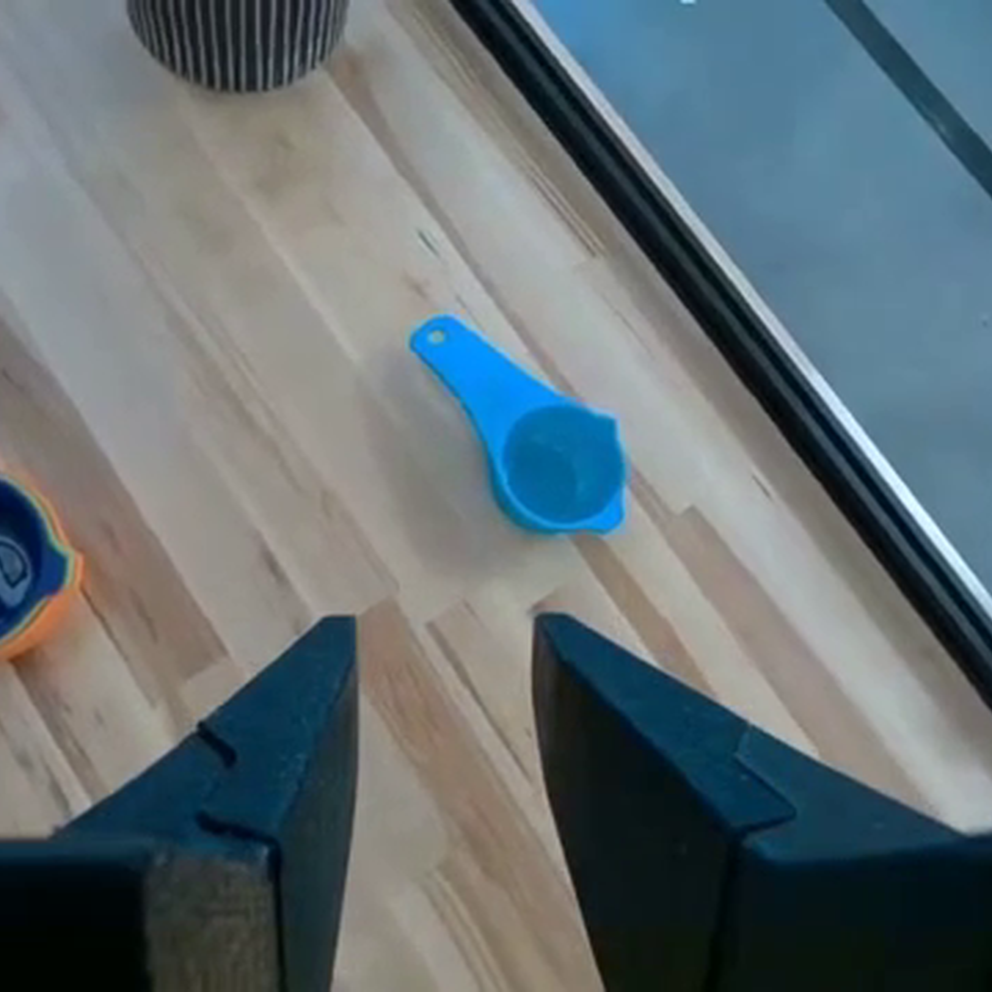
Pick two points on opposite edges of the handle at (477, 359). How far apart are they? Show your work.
True span ≈ 6.5 cm
Opposite edges: (445, 318), (520, 414)
Span in the image = sqrt((520 - 445)^2 + (414 - 318)^2) = 122 px
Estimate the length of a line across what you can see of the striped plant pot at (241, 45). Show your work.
True span ≈ 10.7 cm
Opposite edges: (144, 46), (334, 46)
Span in the image = 334 - 144 = 190 px
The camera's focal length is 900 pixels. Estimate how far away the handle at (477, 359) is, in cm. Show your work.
Distance from the camera = focal length * true span / span in the image = 900 * 6.5 / 122 = 48.0 cm
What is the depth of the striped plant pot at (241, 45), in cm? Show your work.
Distance from the camera = focal length * true span / span in the image = 900 * 10.7 / 190 = 50.7 cm
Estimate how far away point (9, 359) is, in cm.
45.7
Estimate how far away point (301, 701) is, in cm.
7.9
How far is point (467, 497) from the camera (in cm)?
46.9
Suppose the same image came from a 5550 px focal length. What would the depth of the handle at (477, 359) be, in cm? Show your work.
Distance from the camera = focal length * true span / span in the image = 5550 * 6.5 / 122 = 295.7 cm
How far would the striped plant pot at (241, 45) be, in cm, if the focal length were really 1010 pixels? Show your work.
Distance from the camera = focal length * true span / span in the image = 1010 * 10.7 / 190 = 56.9 cm
